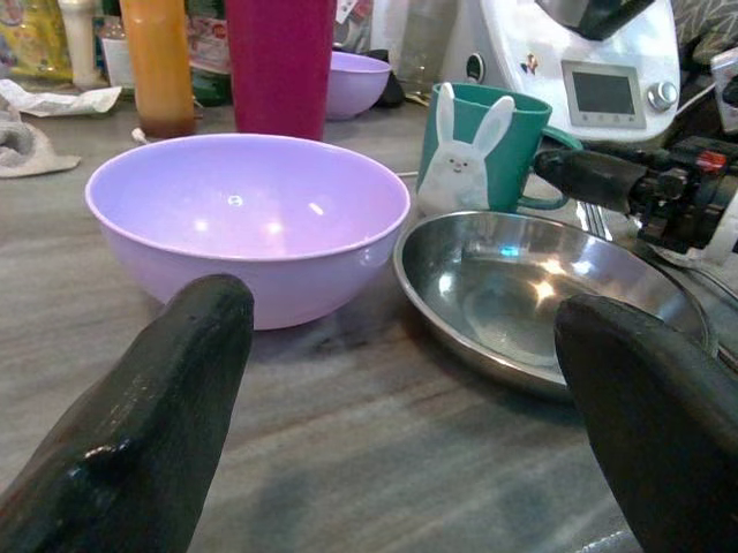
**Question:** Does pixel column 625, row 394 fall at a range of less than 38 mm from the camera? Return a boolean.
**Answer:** False

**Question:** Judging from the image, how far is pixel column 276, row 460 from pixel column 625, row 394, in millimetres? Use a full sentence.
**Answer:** The estimated distance from pixel column 625, row 394 to pixel column 276, row 460 is 128 mm.

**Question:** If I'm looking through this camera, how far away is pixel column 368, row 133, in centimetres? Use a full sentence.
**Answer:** Along the camera's viewing axis, pixel column 368, row 133 is 52.2 cm out.

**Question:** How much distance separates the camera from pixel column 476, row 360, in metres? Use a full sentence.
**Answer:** The camera is separated from pixel column 476, row 360 by 0.198 m.

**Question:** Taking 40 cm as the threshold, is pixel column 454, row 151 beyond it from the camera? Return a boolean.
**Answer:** False

